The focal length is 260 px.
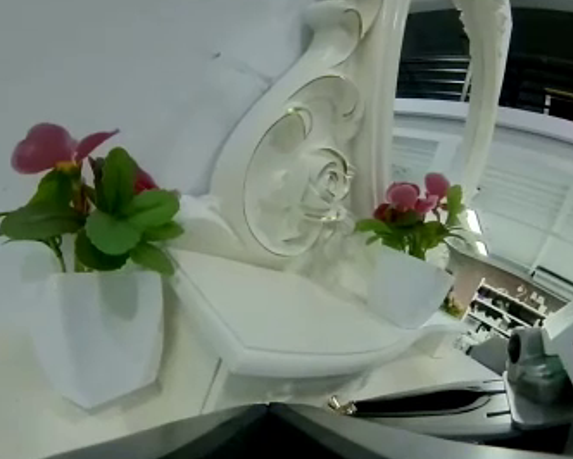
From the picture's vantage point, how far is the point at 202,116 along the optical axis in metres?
0.200

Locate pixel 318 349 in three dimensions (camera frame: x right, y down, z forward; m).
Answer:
(0.016, 0.059, 0.119)

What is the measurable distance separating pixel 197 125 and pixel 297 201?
0.105 meters

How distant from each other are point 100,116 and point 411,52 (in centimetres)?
399.5

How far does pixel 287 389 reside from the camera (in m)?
0.123

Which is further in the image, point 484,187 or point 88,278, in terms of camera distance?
point 484,187

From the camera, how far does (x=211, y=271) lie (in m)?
0.168

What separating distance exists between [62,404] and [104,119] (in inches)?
7.25

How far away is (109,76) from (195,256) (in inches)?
5.62

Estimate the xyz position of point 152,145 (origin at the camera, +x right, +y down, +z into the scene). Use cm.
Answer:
(-9.8, -6.5, 18.1)

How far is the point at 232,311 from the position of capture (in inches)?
4.81

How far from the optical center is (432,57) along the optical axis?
9.350 feet

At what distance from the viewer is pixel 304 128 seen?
223mm

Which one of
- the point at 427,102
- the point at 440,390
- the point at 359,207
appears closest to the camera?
the point at 440,390

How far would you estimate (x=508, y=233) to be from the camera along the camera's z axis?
3.746 m

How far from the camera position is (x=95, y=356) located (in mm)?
99

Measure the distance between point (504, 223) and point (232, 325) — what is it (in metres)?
4.914

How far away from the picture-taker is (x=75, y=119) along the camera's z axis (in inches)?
5.54

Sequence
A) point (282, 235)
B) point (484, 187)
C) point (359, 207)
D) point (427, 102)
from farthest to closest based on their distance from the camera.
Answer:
point (484, 187), point (427, 102), point (359, 207), point (282, 235)

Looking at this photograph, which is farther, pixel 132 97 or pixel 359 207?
pixel 359 207

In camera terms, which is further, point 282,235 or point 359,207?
point 359,207

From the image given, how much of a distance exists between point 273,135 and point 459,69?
375.1 centimetres

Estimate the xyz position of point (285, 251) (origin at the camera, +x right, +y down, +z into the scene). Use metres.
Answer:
(-0.001, 0.020, 0.249)
